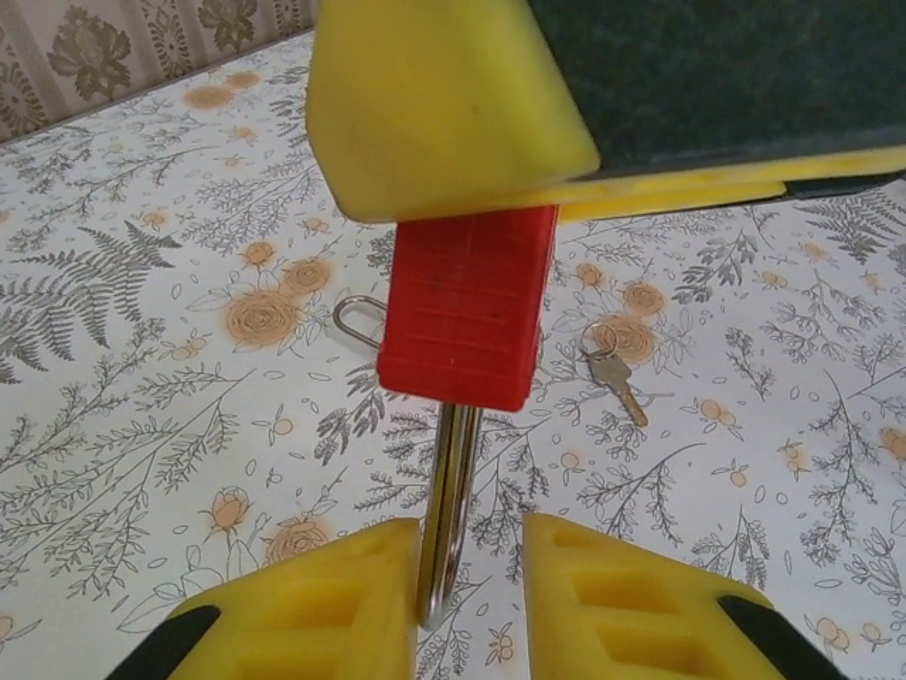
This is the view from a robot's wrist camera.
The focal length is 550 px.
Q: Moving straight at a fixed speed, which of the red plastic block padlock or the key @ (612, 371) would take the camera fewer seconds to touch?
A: The red plastic block padlock.
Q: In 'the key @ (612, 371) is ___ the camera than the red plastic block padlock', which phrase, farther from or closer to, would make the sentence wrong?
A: Closer to.
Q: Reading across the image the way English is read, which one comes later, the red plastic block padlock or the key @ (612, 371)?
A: The key.
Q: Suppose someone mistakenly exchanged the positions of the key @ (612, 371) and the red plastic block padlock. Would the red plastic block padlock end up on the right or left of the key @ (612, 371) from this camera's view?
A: Right.
